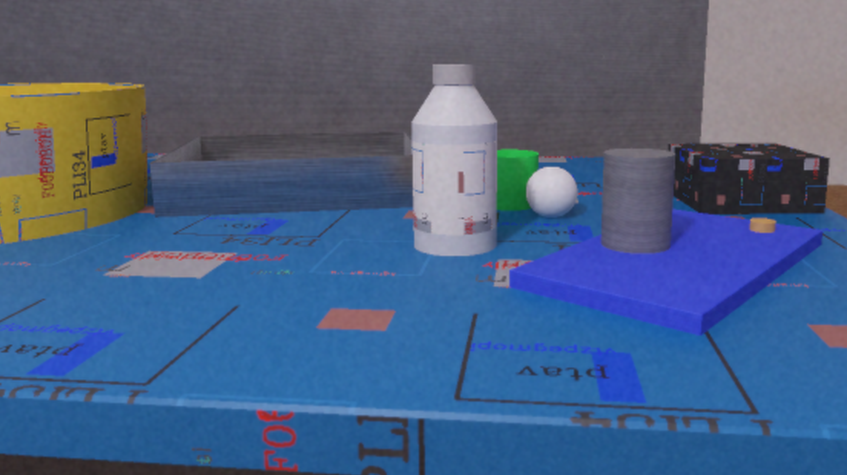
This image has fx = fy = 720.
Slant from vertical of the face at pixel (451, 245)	0 deg
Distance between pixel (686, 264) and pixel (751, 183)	21.3 cm
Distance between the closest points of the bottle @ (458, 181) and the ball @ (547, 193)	6.7 cm
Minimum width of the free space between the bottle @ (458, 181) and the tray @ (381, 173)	10.3 cm
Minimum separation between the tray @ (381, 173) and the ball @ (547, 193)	9.4 cm
